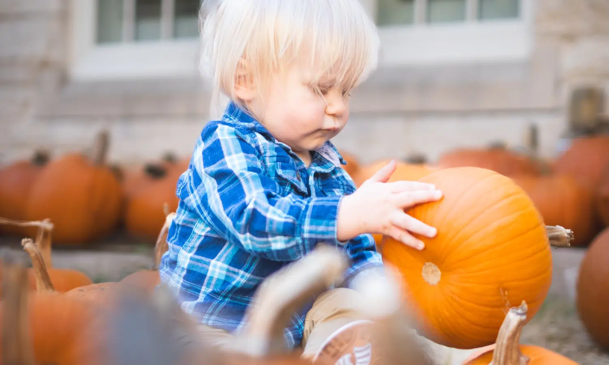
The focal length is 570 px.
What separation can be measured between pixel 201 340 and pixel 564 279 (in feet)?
7.67

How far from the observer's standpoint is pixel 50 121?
5.02m

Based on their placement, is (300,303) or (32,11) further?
(32,11)

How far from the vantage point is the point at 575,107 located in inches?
141

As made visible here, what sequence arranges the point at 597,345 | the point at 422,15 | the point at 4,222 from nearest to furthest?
the point at 4,222
the point at 597,345
the point at 422,15

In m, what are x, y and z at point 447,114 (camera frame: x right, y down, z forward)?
(1.00, -0.48, 4.02)

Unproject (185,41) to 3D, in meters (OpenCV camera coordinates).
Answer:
(-1.03, -1.23, 4.96)

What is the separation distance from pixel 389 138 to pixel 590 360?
248 cm

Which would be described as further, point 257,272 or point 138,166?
point 138,166

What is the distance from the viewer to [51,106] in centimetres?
500

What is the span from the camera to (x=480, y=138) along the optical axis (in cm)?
395

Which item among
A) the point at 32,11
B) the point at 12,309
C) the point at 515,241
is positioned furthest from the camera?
the point at 32,11

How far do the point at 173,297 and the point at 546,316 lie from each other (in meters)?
2.10

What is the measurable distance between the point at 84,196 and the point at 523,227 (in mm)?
3153

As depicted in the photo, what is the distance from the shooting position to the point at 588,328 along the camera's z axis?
6.46 ft

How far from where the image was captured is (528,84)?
12.4 feet

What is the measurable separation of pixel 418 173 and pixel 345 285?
0.69 m

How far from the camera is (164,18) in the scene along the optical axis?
5.05 m

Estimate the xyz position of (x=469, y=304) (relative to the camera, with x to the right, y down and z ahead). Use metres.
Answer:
(0.33, 0.24, 1.13)

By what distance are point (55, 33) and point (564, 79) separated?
13.7 feet

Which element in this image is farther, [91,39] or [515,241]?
[91,39]

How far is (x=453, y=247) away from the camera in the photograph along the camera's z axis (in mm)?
1127

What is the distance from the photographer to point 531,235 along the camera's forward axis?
3.69 ft
